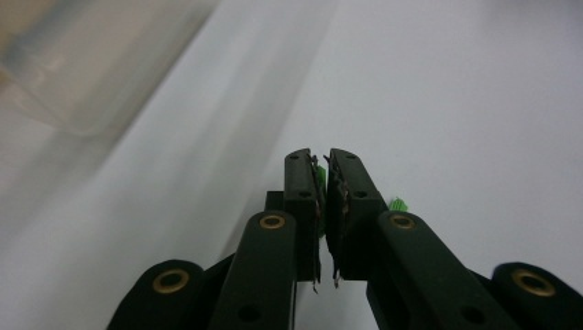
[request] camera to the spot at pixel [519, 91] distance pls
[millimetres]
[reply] Around 161 millimetres
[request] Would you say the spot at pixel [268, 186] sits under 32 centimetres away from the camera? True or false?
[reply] True
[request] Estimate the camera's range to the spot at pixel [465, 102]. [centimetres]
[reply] Around 15.5 centimetres
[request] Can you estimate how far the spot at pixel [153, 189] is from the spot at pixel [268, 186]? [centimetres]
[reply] Around 4.8 centimetres
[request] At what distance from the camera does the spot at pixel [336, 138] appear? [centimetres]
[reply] Around 14.1 centimetres
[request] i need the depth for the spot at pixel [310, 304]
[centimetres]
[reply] Around 10.9 centimetres
